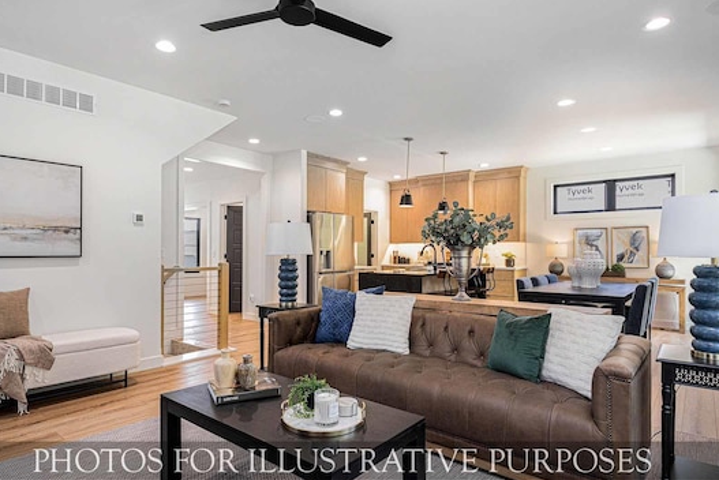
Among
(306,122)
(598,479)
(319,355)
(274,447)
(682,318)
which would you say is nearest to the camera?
(274,447)

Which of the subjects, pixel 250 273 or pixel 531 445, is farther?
pixel 250 273

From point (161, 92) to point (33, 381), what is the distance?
2799 millimetres

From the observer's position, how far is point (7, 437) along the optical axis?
294cm

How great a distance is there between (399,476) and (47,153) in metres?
3.76

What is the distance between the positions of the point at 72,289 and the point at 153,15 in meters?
2.46

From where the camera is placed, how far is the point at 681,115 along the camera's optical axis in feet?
17.4

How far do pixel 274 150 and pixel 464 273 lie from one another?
4551 millimetres

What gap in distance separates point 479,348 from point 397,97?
8.78 feet

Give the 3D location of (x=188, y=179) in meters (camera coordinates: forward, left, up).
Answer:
(9.43, 3.51, 1.25)

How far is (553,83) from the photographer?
14.0ft

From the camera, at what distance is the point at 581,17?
3.08 m

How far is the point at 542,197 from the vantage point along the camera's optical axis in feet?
27.8

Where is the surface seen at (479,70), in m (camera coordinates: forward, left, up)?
(3.95, -1.00, 1.42)

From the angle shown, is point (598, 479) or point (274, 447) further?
point (598, 479)

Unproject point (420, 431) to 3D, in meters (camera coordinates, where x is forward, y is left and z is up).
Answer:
(2.11, -0.28, -0.87)

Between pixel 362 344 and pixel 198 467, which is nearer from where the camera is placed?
pixel 198 467

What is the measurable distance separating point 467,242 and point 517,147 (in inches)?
161

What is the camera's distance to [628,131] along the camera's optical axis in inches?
237

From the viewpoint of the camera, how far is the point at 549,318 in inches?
109

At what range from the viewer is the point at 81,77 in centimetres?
401

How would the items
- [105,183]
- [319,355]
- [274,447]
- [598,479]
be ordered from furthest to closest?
[105,183] → [319,355] → [598,479] → [274,447]

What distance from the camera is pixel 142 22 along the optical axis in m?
3.12
